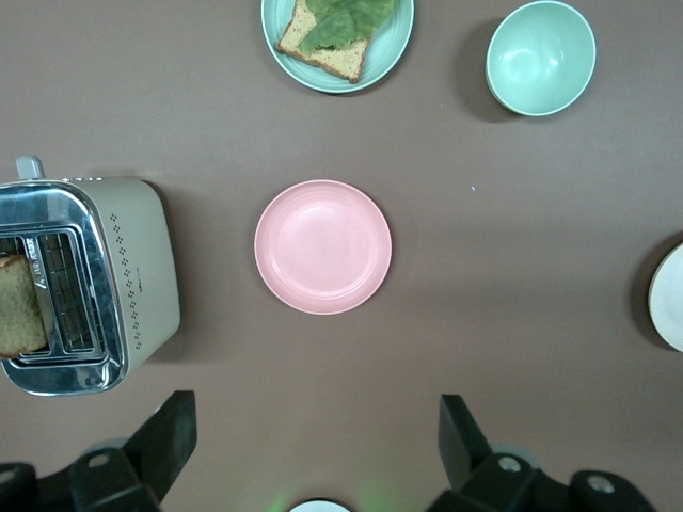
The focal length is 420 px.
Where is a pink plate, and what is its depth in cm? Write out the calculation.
Position in the image: (323, 239)
Edge pixels: (255, 247), (391, 247)
Apparent size = 391 − 255 = 136 px
Real size ≈ 20.0 cm
Distance = focal length × real size / apparent size = 420 × 20.0 / 136 = 61.8 cm
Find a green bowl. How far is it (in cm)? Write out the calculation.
Position in the image: (541, 48)
Edge pixels: (490, 41), (592, 75)
Apparent size = √((592 − 490)² + (75 − 41)²) = 108 px
Real size ≈ 13.6 cm
Distance = focal length × real size / apparent size = 420 × 13.6 / 108 = 52.9 cm
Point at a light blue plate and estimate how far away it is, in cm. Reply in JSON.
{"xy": [390, 42], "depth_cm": 55.4}
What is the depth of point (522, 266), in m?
0.622
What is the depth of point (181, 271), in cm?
63.7
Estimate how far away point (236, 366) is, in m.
0.667
